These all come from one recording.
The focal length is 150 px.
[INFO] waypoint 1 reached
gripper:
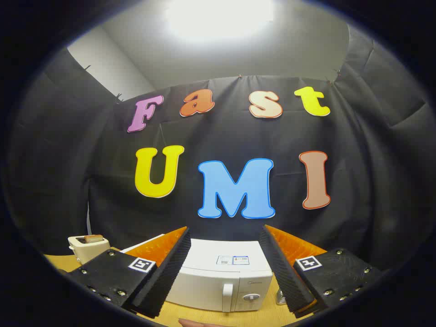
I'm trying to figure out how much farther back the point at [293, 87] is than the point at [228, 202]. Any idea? ~13.2 centimetres
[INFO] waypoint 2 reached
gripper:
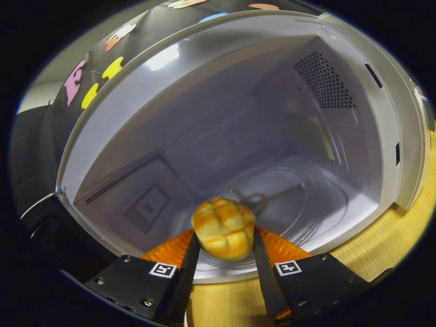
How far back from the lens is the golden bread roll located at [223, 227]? ~11.2 centimetres
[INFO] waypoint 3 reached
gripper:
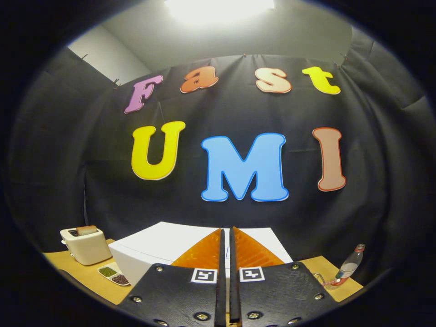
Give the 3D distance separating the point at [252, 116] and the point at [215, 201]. ~41.0 centimetres
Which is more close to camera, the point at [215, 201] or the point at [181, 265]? the point at [181, 265]
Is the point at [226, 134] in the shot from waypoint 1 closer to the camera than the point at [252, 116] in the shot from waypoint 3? no
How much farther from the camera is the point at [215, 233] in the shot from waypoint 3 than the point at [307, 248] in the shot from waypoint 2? 4.7 centimetres
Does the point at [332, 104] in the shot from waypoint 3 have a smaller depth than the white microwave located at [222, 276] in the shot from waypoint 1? no
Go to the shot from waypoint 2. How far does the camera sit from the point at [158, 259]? ~7.3 centimetres
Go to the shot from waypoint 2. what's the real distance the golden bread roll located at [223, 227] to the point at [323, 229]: ~8.9 centimetres
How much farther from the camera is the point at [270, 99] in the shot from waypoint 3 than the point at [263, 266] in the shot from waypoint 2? 50.3 centimetres
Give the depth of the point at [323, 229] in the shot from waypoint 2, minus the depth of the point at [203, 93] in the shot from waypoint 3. -57.0 centimetres
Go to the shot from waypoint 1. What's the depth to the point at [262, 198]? ~56.5 centimetres
